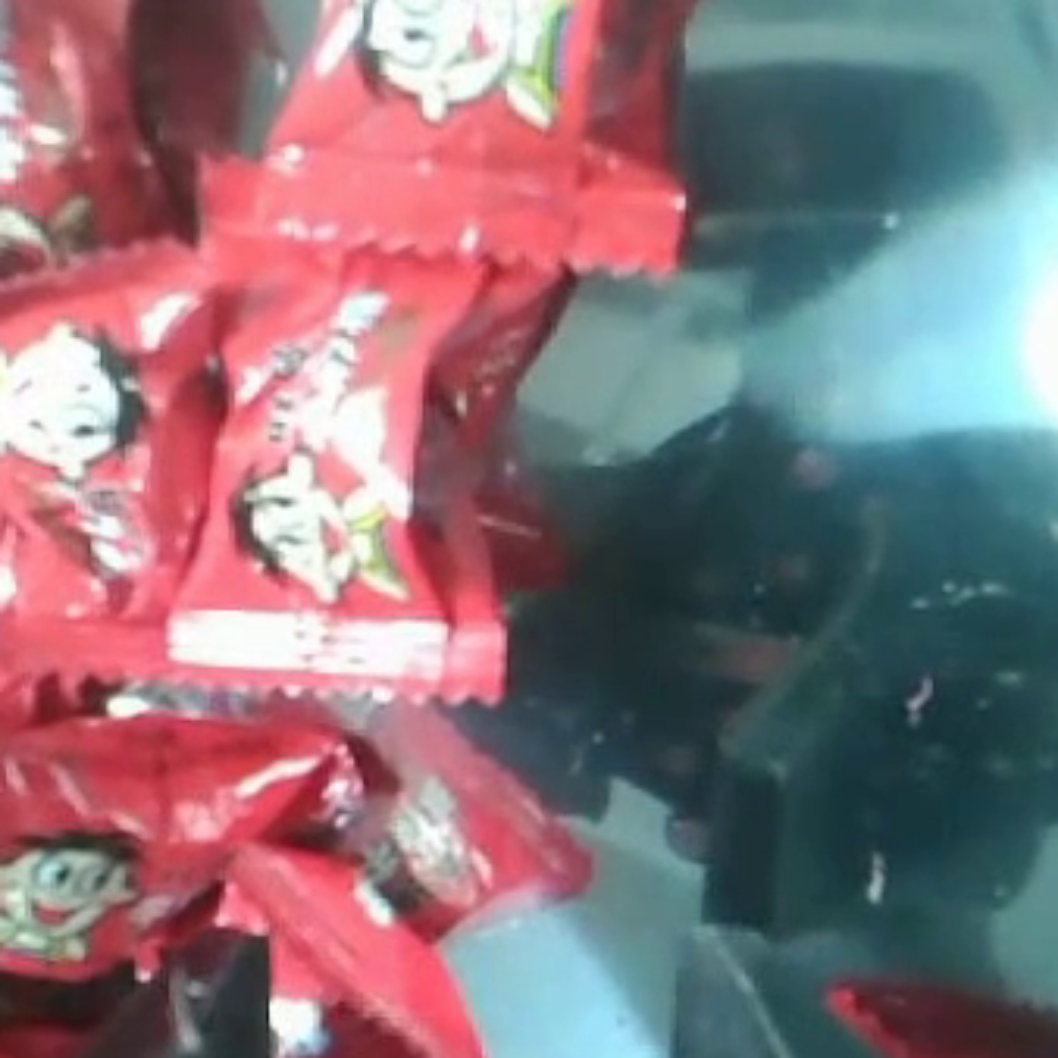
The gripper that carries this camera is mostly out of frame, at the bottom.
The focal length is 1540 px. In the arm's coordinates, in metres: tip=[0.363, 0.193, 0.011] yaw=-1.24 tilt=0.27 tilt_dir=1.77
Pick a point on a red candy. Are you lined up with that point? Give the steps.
Red candy: pixel (367, 993)
Going straight down, the gripper lands at: (537, 917)
Offset right in the picture ≈ -0.011 m
Offset up in the picture ≈ -0.002 m
Picture right, in the arm's axes = (cos(yaw), sin(yaw)) = (cos(-1.24), sin(-1.24)) = (0.325, -0.946)
Picture up, in the arm's axes = (-sin(yaw), cos(yaw)) = (0.946, 0.325)
Move = offset right · picture right + offset up · picture up = -0.011 · (0.325, -0.946) + (-0.002) · (0.946, 0.325) = (-0.005, 0.010) m
Goal = tip + move = (0.363, 0.193) + (-0.005, 0.010) = (0.358, 0.203) m
Length of the move = √((-0.005)² + 0.010²) = 0.011 m
Lined up (within 0.02 m)? 0.011 < 0.02, so yes
